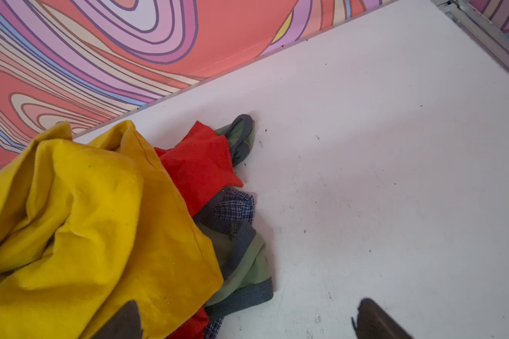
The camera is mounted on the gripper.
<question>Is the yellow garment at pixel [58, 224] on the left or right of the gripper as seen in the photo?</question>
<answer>Left.</answer>
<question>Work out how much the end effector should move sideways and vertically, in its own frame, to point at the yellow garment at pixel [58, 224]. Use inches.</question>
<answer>5.5 inches left / 1.4 inches down.</answer>
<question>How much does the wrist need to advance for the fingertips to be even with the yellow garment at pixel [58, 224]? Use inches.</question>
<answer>3.8 inches.</answer>
